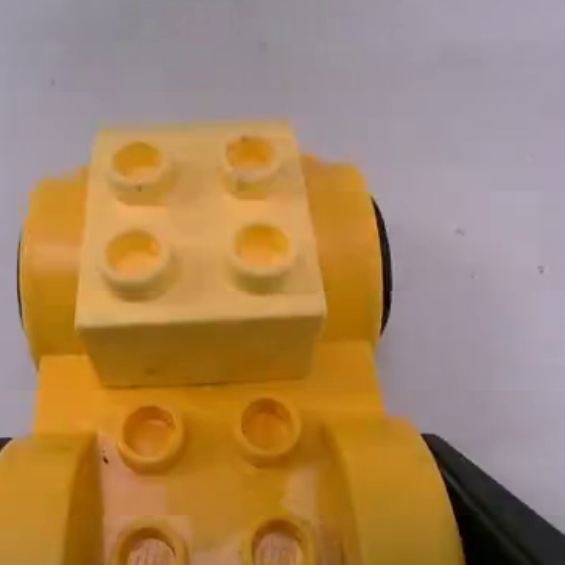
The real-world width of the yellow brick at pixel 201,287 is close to 3.1cm.
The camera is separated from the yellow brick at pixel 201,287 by 7.9cm.
